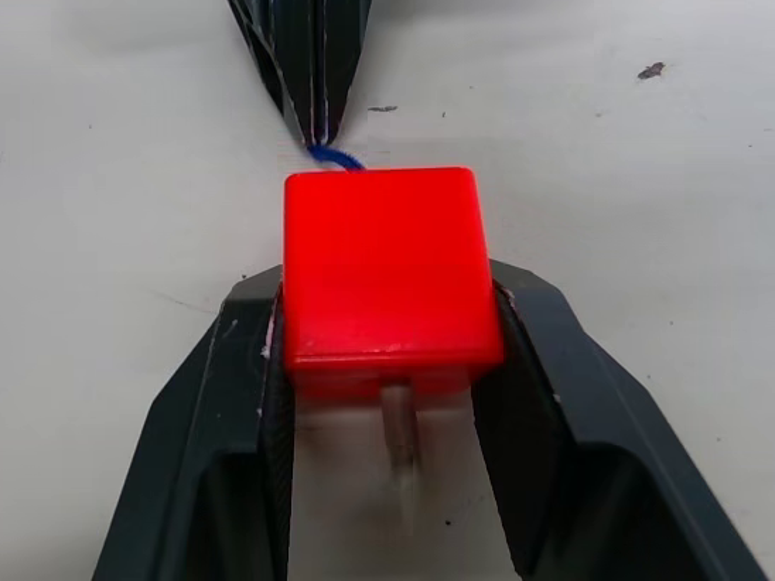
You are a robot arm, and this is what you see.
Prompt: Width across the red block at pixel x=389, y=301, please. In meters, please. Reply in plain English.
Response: From the image, the width of the red block at pixel x=389, y=301 is estimated at 0.028 meters.

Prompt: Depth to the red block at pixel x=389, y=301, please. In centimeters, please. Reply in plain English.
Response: The distance from the camera to the red block at pixel x=389, y=301 is 7.5 centimeters.

